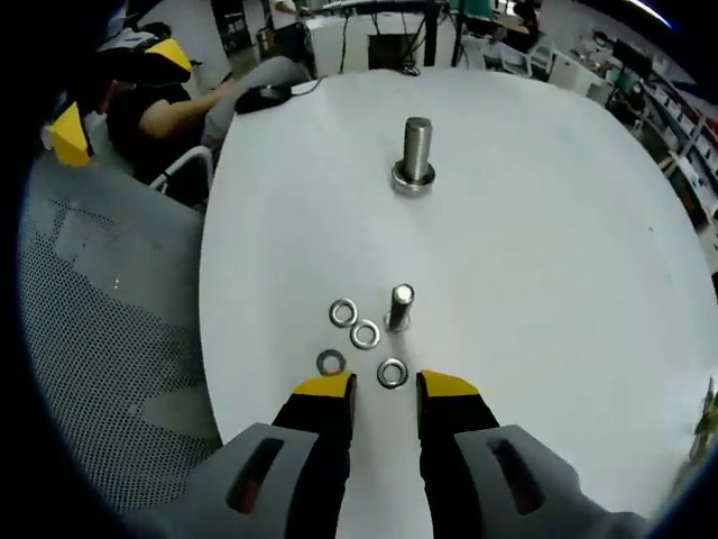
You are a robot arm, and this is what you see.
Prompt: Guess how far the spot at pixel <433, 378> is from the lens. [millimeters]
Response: 94 millimeters

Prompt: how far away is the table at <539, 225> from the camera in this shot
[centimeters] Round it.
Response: 18 centimeters

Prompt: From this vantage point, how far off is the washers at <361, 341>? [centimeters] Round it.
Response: 15 centimeters

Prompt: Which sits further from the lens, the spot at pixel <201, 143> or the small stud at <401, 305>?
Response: the spot at pixel <201, 143>

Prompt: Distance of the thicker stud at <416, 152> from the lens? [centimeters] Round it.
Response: 16 centimeters

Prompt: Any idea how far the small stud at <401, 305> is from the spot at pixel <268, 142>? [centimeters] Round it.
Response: 27 centimeters

